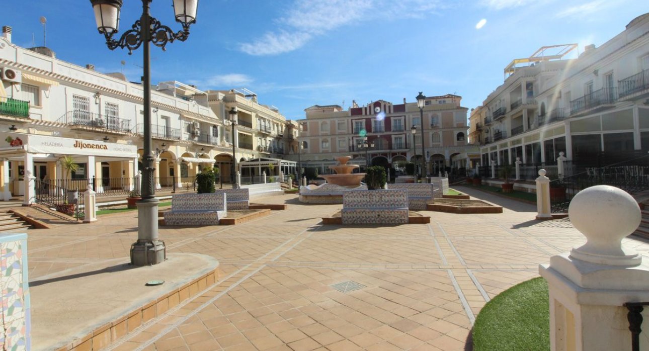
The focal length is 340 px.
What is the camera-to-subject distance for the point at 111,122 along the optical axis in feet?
76.7

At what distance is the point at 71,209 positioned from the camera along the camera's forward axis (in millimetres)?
13039

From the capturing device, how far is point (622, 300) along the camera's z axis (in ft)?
4.66

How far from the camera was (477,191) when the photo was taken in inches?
911

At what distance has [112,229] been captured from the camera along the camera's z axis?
10141 mm

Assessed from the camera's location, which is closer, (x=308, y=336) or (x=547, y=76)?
(x=308, y=336)

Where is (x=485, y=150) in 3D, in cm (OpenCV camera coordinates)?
(1562, -246, 3322)

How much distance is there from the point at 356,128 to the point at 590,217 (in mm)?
50233

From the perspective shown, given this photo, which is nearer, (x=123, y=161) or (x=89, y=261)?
(x=89, y=261)

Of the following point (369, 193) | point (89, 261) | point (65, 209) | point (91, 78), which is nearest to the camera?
point (89, 261)

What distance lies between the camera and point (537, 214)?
31.5 ft

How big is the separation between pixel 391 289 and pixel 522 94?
110ft

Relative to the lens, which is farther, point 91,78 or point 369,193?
point 91,78

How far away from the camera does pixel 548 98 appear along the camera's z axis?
27.2m

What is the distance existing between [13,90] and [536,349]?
23431 mm

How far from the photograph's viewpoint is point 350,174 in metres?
17.1

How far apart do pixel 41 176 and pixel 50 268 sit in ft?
66.2

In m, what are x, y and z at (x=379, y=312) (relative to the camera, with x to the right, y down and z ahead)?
(0.56, 1.38, 3.46)

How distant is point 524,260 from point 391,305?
2833mm

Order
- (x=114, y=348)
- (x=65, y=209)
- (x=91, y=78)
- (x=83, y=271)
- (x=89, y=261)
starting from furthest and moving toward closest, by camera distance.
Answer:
(x=91, y=78) → (x=65, y=209) → (x=89, y=261) → (x=83, y=271) → (x=114, y=348)

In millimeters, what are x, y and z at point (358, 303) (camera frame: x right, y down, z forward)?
(366, 1385, 3695)

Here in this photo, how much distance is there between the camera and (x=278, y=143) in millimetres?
51906

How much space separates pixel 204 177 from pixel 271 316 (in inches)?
334
